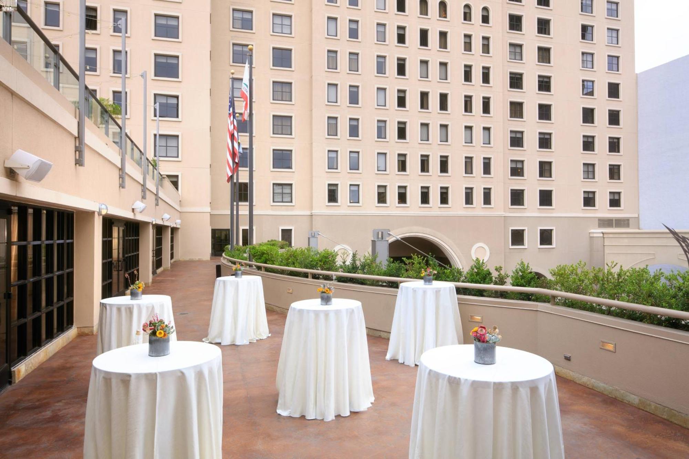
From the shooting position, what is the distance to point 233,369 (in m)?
7.52

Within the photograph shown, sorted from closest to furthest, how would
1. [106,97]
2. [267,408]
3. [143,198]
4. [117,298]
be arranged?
[267,408] < [117,298] < [143,198] < [106,97]

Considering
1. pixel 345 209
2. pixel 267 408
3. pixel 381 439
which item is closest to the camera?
pixel 381 439

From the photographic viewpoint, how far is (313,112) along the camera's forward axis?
36.4 meters

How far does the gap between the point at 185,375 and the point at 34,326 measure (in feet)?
18.1

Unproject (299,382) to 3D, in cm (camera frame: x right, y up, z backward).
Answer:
(-54, -184, -559)

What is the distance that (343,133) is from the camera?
36906 millimetres

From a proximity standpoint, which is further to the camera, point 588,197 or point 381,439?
point 588,197

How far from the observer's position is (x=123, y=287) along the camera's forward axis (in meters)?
14.8

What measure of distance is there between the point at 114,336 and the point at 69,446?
78.1 inches

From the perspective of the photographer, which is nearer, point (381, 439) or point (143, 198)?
point (381, 439)

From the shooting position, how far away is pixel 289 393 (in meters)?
5.59

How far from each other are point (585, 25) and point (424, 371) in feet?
161

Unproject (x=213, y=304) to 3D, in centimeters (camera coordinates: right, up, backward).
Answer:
(-268, -155, -955)

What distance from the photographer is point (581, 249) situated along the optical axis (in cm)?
4250

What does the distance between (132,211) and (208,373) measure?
11.3 metres

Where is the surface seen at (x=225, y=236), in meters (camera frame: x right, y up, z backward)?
(-9.25, -0.56, -36.19)

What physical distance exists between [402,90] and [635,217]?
25.4 m

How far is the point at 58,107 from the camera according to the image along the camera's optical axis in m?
7.42

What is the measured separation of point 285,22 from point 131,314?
1389 inches

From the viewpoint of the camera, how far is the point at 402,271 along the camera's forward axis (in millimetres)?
10023

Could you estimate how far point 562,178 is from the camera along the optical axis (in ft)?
139

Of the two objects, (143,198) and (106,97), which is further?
(106,97)
